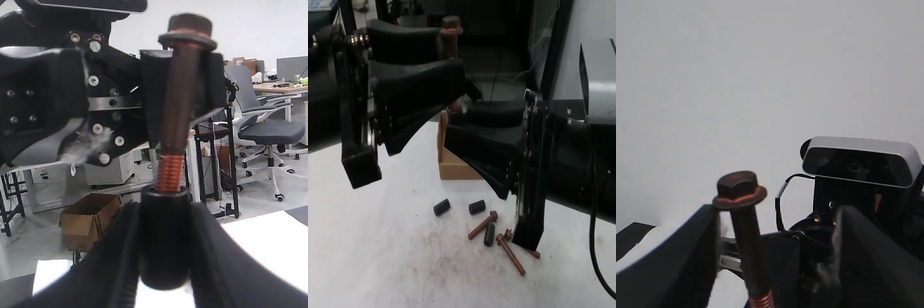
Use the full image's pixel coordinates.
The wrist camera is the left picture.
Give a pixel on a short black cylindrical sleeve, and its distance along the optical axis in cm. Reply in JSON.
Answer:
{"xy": [164, 237], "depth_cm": 10.6}

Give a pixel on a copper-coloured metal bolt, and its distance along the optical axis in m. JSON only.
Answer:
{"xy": [179, 108], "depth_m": 0.102}

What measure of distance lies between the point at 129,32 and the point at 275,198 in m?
2.612

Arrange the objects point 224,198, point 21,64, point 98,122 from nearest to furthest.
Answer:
point 21,64
point 98,122
point 224,198

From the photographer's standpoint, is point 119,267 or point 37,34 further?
point 37,34

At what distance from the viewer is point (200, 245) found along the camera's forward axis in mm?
93

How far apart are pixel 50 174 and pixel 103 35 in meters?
3.593

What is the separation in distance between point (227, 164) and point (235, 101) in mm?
531

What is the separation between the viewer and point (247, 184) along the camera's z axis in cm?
278.4

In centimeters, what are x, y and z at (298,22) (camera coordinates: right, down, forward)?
(199.8, -181.1, 424.3)

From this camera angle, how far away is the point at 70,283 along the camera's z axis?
70mm

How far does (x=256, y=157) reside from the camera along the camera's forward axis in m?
3.113

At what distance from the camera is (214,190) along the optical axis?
100.97 inches

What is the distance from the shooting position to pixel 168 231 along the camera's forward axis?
106 millimetres

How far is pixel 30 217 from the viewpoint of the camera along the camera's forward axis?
2709 millimetres

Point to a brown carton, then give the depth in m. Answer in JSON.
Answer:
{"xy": [90, 218], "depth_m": 1.981}

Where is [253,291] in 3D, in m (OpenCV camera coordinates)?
(0.021, 0.028, 0.066)

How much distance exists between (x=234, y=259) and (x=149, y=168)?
344.3 centimetres

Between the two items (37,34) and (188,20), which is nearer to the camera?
(188,20)

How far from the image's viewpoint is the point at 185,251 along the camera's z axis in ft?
0.358
